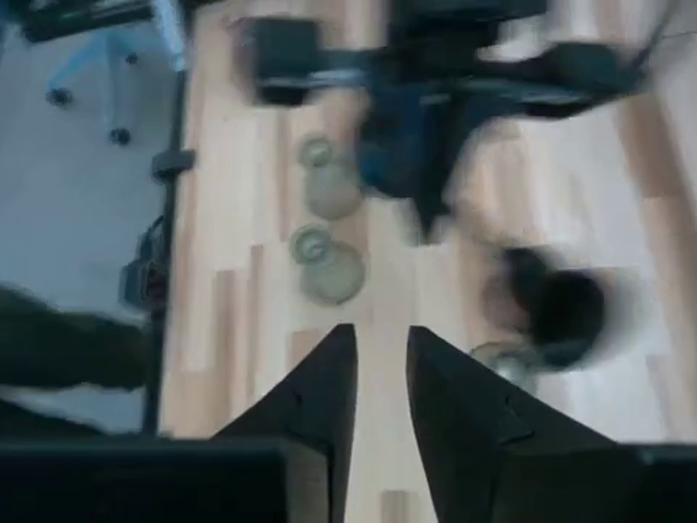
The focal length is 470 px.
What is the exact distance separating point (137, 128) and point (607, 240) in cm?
173.2

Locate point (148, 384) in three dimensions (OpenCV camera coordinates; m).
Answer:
(-0.217, 0.133, 0.503)

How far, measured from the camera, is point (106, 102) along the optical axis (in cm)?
171.2

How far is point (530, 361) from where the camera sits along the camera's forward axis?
1.276 feet

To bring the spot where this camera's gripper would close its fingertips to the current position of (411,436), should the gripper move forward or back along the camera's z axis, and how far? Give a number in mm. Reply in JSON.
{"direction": "forward", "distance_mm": 325}

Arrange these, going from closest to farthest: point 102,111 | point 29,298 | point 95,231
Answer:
point 29,298 < point 95,231 < point 102,111

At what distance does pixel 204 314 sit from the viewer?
51.8cm

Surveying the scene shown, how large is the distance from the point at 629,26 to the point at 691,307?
31.6 centimetres

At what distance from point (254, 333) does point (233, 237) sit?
11.8 centimetres

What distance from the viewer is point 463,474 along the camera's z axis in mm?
67

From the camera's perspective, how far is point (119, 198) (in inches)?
65.31

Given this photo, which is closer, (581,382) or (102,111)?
(581,382)

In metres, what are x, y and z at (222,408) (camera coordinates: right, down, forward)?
(-0.129, 0.151, 0.480)

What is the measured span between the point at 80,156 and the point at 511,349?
185.4 centimetres

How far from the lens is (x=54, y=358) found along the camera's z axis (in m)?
1.058

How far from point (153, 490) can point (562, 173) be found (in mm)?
520

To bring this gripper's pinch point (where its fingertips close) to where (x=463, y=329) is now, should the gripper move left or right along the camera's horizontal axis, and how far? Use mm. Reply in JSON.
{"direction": "right", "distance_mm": 103}

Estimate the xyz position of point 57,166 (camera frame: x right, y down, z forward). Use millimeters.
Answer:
(-1120, -366, 1771)

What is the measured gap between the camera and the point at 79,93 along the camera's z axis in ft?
6.137

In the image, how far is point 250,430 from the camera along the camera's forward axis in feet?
0.197

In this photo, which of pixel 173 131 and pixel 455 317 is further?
pixel 173 131

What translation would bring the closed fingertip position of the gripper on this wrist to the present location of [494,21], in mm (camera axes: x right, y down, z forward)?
(54, -120, 90)

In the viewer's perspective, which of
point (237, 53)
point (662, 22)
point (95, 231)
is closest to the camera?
point (662, 22)

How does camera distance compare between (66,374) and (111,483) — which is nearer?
(111,483)

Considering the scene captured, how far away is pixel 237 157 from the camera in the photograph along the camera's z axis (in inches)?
22.73

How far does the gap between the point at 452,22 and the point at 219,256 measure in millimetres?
401

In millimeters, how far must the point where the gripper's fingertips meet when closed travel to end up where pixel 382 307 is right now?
374
